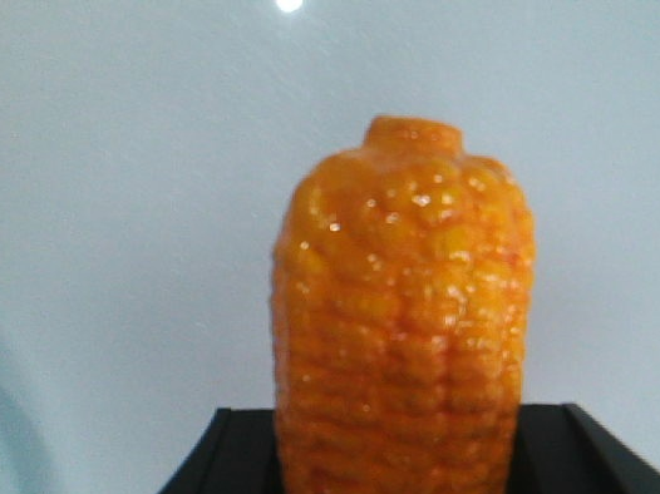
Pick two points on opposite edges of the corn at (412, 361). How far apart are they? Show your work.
Real size ≈ 3.8 cm
Endpoints: (275, 355), (520, 367)
Apparent size = √((520 - 275)² + (367 - 355)²) = 245 px
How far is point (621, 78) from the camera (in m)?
0.196
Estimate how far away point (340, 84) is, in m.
0.198
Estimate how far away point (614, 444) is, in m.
0.093
